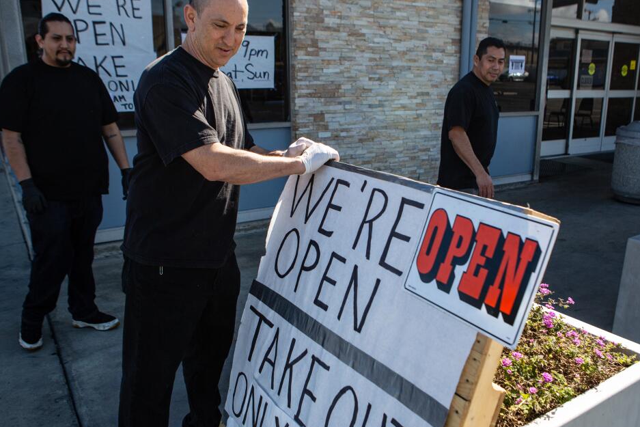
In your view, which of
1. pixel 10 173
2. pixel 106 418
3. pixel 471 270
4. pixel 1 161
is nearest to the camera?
pixel 471 270

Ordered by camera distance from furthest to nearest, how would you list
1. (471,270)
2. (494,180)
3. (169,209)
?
(494,180) > (169,209) > (471,270)

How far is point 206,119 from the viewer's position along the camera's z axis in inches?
83.9

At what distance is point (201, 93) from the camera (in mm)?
2099

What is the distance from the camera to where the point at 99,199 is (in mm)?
3842

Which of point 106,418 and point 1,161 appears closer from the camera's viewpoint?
point 106,418

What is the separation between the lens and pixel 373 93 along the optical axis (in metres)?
6.78

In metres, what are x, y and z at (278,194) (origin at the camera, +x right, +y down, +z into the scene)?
(-0.47, -0.22, 6.37)

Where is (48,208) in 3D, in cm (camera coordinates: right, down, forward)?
(-168, -3, 356)

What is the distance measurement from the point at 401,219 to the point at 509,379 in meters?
0.86

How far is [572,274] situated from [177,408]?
365cm

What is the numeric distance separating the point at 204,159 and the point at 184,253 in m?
0.42

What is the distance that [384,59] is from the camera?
6.79m

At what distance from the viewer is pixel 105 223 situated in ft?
18.1

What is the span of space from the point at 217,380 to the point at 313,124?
13.8 ft

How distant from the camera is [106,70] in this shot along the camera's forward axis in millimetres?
5302

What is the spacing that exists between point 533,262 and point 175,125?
1265 mm

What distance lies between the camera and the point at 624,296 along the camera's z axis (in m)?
3.69

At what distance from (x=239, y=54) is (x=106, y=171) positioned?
8.67 ft

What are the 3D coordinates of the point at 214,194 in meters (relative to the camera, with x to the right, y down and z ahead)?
(-0.41, -0.07, 2.20)

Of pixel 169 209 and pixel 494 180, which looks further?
pixel 494 180

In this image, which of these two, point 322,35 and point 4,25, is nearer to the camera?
point 4,25

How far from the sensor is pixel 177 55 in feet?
6.94
